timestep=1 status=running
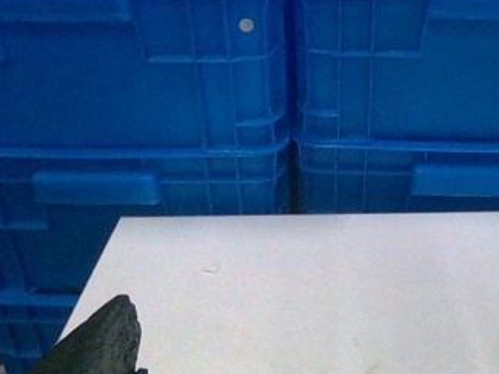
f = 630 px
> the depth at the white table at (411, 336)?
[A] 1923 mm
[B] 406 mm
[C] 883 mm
[B] 406 mm
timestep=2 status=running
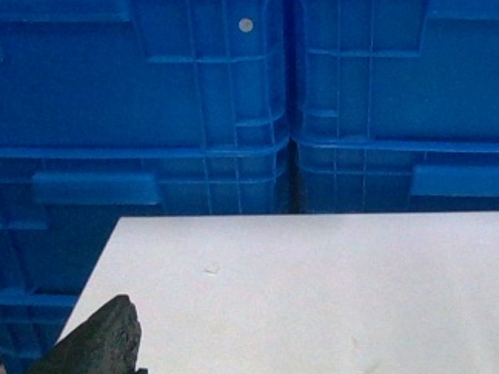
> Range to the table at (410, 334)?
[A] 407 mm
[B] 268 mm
[A] 407 mm
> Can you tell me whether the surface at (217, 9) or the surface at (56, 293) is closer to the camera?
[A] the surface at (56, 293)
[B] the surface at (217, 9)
[B] the surface at (217, 9)
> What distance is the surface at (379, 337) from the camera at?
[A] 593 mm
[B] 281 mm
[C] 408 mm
[C] 408 mm
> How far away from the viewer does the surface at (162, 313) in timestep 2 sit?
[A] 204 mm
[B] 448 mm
[B] 448 mm
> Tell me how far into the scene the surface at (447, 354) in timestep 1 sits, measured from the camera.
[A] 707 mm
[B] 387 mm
[B] 387 mm
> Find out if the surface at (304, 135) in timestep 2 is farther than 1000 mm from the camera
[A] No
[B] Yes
[A] No
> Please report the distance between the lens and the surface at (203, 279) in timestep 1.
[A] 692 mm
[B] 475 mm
[B] 475 mm
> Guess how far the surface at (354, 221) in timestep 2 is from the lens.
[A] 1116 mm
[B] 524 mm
[B] 524 mm
